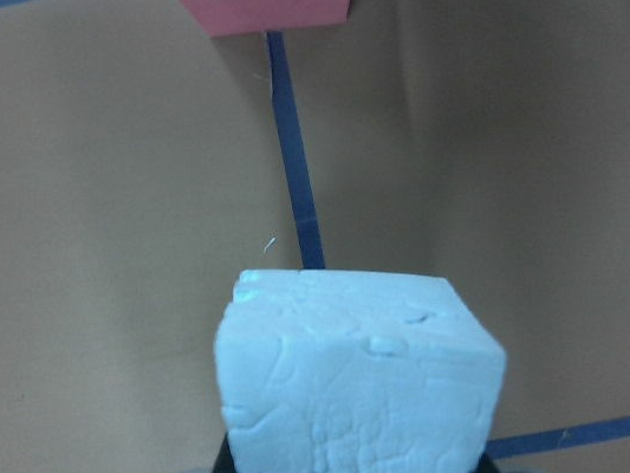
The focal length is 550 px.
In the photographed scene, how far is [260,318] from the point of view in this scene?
0.123 m

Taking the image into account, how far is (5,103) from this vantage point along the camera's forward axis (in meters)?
0.236

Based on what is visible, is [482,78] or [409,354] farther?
[482,78]

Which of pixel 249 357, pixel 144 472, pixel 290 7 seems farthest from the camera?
pixel 144 472

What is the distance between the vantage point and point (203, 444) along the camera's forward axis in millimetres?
256

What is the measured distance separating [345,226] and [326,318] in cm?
12.3

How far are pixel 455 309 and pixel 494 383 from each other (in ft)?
0.072

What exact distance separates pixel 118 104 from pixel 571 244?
0.682 feet

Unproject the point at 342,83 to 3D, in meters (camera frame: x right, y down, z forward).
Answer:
(0.012, -0.066, 0.236)

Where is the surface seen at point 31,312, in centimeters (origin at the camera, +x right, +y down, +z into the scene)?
(-13.0, 3.5, 24.8)

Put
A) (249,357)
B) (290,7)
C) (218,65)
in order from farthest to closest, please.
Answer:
1. (218,65)
2. (290,7)
3. (249,357)

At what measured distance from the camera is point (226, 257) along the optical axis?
9.67 inches

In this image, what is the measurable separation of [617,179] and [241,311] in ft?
0.634

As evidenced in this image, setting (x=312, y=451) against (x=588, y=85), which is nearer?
(x=312, y=451)

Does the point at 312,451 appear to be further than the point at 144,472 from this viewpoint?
No

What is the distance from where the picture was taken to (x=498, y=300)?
24.9cm

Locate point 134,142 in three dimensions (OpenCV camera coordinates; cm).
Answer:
(-7.9, -4.1, 23.9)

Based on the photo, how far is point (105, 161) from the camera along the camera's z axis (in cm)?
24.0

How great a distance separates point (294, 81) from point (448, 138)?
71mm

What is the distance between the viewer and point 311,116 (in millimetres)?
238

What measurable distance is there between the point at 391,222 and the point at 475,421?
133 mm

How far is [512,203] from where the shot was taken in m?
0.243

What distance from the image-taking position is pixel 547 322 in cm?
25.0
